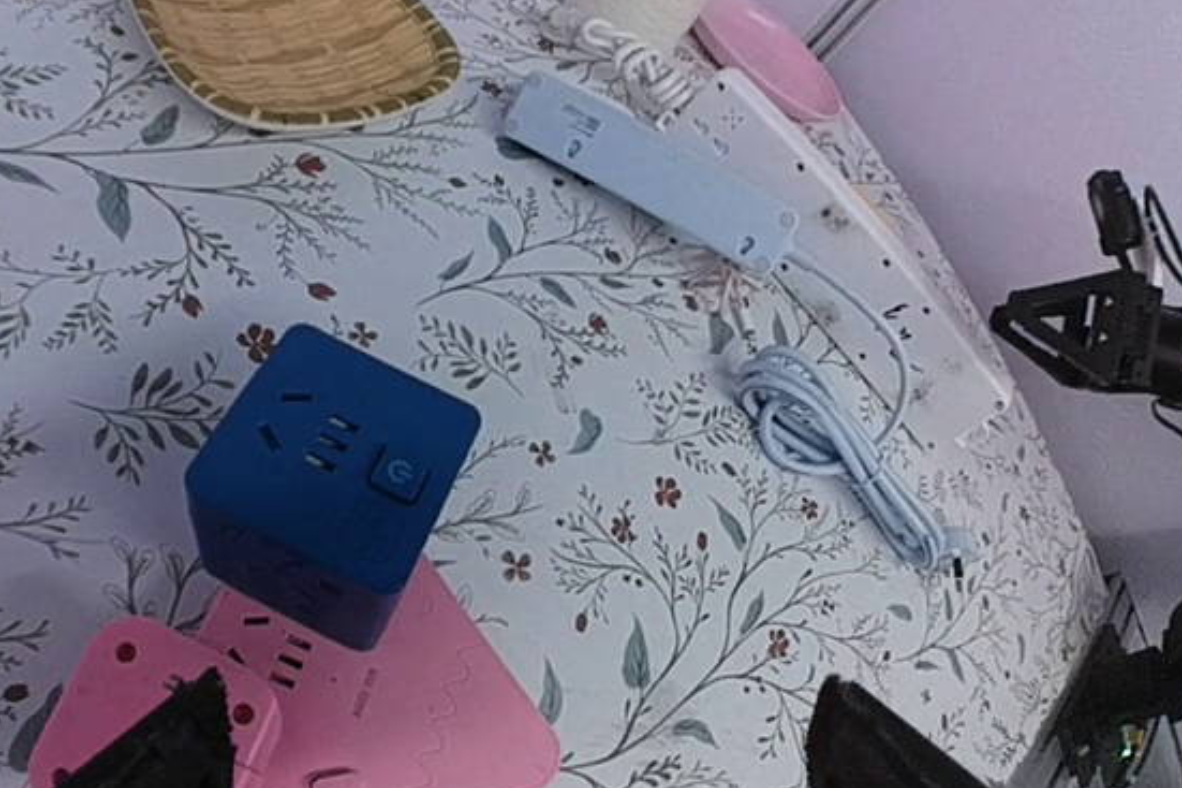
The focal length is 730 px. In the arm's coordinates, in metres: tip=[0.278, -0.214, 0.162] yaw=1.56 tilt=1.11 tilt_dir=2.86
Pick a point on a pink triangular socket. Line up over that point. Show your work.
Pink triangular socket: at (378, 737)
Spot straight below the gripper: (322, 755)
Error right in the picture ≈ 0.016 m
Error up in the picture ≈ 0.007 m
Picture right, in the arm's axes = (cos(yaw), sin(yaw)) = (cos(1.56), sin(1.56)) = (0.011, 1.000)
Picture up, in the arm's axes = (-sin(yaw), cos(yaw)) = (-1.000, 0.011)
Move = error right × picture right + error up × picture up = 0.016 × (0.011, 1.000) + 0.007 × (-1.000, 0.011) = (-0.007, 0.016) m
New position = tip + move = (0.278, -0.214) + (-0.007, 0.016) = (0.271, -0.198) m
Distance to move = √((-0.007)² + 0.016²) = 0.017 m
Already lined up (within 0.02 m)? 0.017 < 0.02, so yes
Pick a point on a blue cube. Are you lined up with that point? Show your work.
Blue cube: at (335, 503)
Spot straight below the gripper: (322, 755)
Error right in the picture ≈ -0.015 m
Error up in the picture ≈ 0.057 m
Picture right, in the arm's axes = (cos(yaw), sin(yaw)) = (cos(1.56), sin(1.56)) = (0.011, 1.000)
Picture up, in the arm's axes = (-sin(yaw), cos(yaw)) = (-1.000, 0.011)
Move = error right × picture right + error up × picture up = -0.015 × (0.011, 1.000) + 0.057 × (-1.000, 0.011) = (-0.057, -0.014) m
New position = tip + move = (0.278, -0.214) + (-0.057, -0.014) = (0.221, -0.228) m
Distance to move = √((-0.057)² + (-0.014)²) = 0.059 m
Lined up (within 0.02 m)? 0.059 ≥ 0.02, so no
